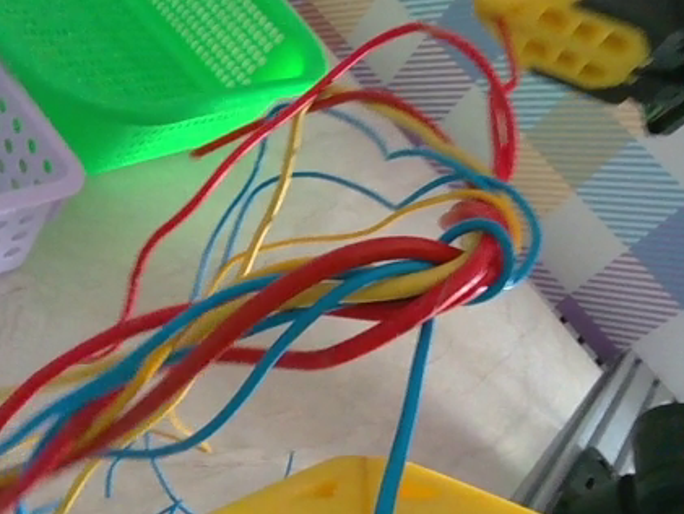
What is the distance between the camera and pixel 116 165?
43.1cm

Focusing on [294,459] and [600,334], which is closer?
[294,459]

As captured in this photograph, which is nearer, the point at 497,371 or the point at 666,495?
the point at 666,495

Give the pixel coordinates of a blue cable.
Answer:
(411, 396)

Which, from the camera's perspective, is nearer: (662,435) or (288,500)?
(288,500)

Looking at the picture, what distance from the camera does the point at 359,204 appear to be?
1.955ft

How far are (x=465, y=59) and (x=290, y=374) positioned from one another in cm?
49.4

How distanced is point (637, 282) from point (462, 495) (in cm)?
70.2

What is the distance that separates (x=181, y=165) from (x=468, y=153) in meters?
0.409

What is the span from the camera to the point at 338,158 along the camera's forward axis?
62.5cm

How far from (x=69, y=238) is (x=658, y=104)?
33.1cm

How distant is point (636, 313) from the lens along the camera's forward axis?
712 millimetres

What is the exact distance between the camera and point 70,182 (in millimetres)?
312

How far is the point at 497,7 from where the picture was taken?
22.1cm

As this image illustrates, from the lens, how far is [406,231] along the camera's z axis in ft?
1.990

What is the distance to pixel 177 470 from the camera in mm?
342

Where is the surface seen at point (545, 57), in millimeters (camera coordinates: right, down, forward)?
(76, -75, 236)

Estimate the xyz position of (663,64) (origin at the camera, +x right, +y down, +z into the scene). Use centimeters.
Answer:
(11.5, -6.9, 22.1)
